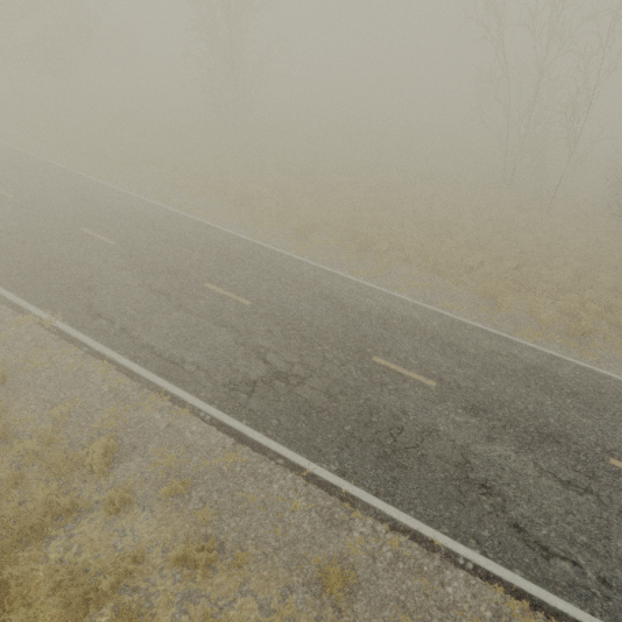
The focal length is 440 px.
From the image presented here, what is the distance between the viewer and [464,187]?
2505 cm

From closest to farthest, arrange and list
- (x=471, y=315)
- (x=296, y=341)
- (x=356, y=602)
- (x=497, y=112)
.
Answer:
(x=356, y=602), (x=296, y=341), (x=471, y=315), (x=497, y=112)

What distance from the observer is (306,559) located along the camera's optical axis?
7.23m

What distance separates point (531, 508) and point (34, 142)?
94.6ft

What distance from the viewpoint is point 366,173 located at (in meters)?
25.5

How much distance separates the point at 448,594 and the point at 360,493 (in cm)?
219

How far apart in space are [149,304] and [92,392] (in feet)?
10.6

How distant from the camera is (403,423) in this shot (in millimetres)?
9476

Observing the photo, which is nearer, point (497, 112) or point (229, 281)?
point (229, 281)

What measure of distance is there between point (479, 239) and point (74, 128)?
23085mm

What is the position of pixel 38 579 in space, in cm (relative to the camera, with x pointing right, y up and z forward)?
(-412, -412, 707)

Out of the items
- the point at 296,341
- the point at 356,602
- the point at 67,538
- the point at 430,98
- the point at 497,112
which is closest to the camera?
the point at 356,602

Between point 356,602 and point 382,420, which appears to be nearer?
point 356,602

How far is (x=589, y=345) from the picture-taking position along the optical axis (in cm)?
1269

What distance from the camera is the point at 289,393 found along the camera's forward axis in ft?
33.3

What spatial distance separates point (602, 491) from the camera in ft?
26.6

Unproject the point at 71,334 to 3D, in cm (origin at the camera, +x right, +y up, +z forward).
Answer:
(-592, -62, 1169)

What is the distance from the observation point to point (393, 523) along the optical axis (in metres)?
7.68

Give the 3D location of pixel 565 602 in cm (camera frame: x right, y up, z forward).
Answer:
(414, -474, 653)

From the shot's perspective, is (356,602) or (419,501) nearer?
(356,602)

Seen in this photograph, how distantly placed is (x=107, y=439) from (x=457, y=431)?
7.09 metres
